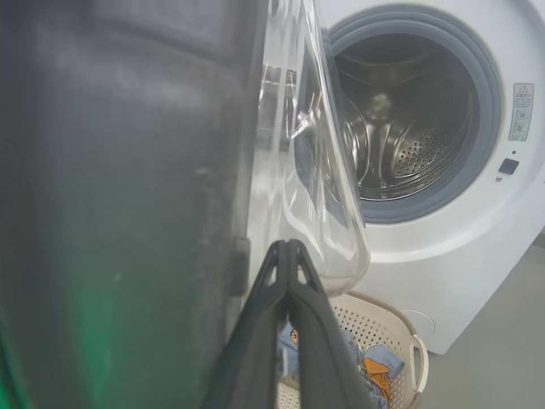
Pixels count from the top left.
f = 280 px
1. what depth is the point at (x=350, y=75) at
Answer in a sentence.
That's 16.8 inches.
2. Can you tell how far the point at (x=418, y=131) is from the camera? Tell me briefly.
17.3 inches.
3. Depth estimate for the point at (x=380, y=49), please. Tell me briefly.
15.0 inches from the camera.
4. Guess how far the point at (x=448, y=282) is from the lens. Answer in a sentence.
I'd estimate 19.6 inches.
5. I'd like to know the distance between the point at (x=350, y=75) and the point at (x=394, y=157). Tell me briefly.
6.2 inches or so.
6. What depth would a depth sensor at the camera report for the point at (x=381, y=240)? Tell me briefly.
20.3 inches from the camera.
